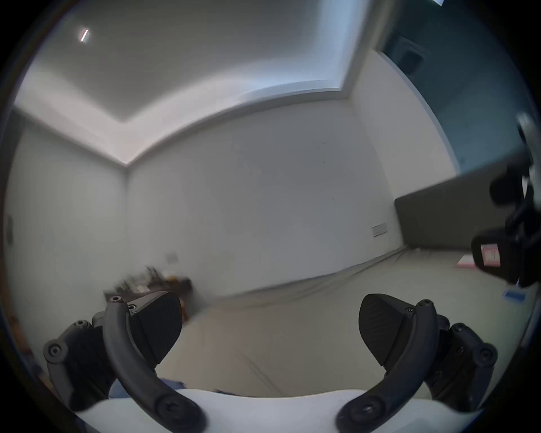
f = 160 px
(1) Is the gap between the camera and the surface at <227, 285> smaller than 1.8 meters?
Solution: yes
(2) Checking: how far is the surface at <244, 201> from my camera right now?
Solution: 1.50 meters
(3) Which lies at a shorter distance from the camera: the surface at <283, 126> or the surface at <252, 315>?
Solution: the surface at <252, 315>
